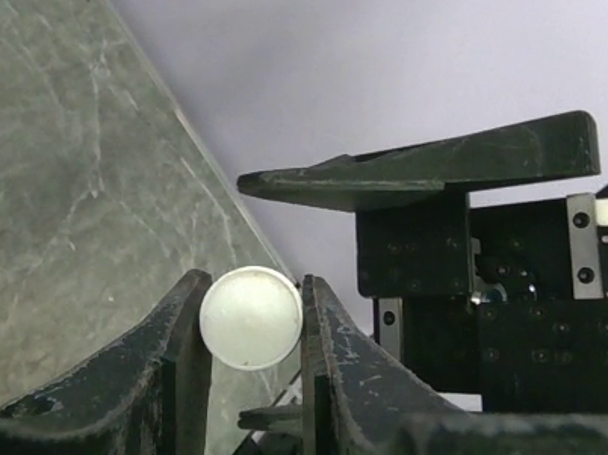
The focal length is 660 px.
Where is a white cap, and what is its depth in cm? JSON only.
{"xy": [250, 307], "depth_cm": 11.6}
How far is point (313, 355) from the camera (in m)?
0.10
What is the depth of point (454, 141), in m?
0.23
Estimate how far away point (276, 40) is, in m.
0.84
